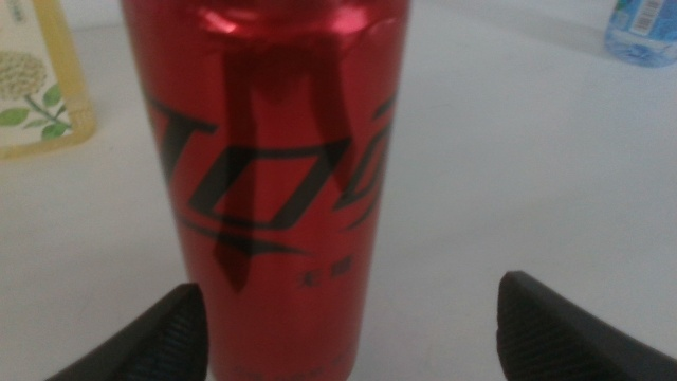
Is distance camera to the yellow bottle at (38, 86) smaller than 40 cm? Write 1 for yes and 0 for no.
1
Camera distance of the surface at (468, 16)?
50.8 cm from the camera.
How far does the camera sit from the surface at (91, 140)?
It's 29.9 cm away.
